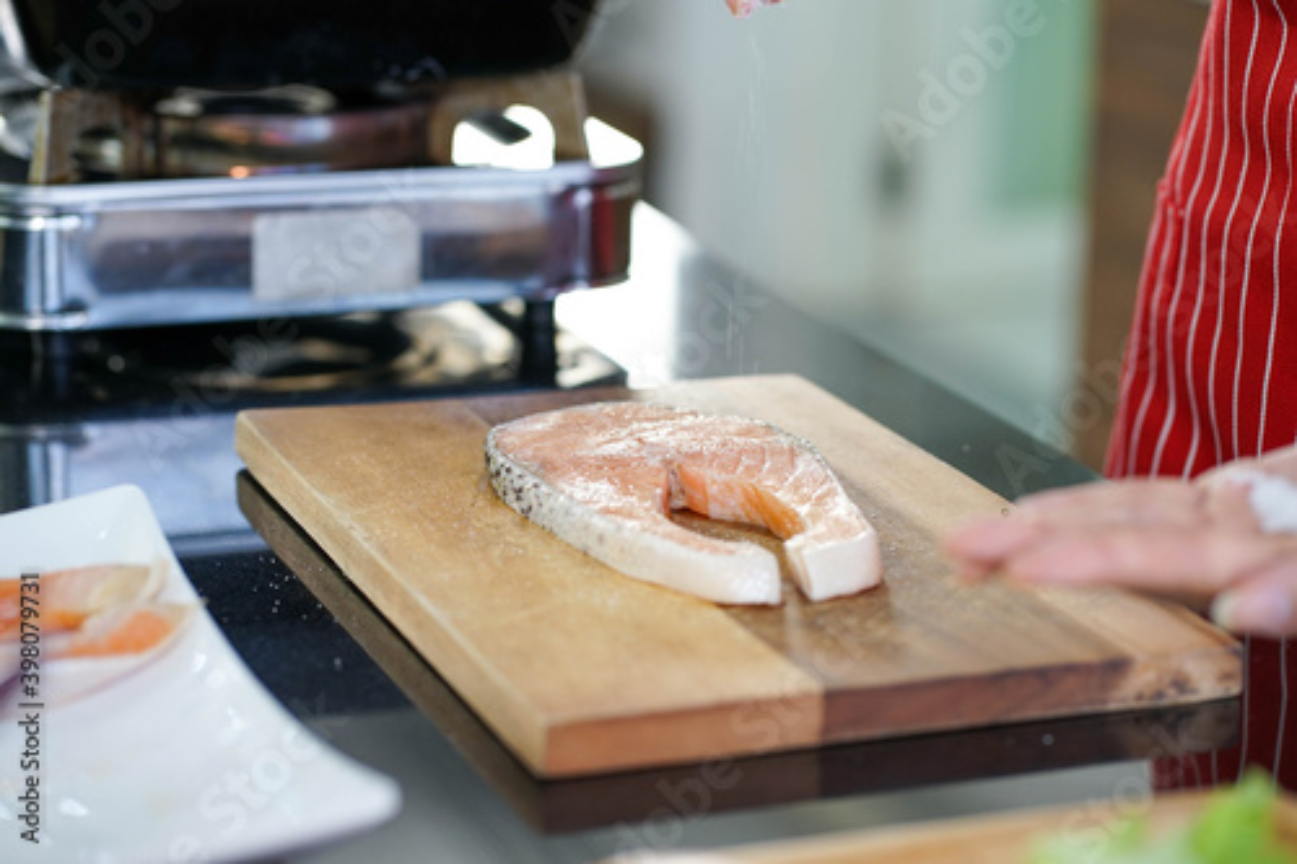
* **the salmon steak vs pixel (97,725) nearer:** Pixel (97,725)
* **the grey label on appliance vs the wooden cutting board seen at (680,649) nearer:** The wooden cutting board
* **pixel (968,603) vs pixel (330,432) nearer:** Pixel (968,603)
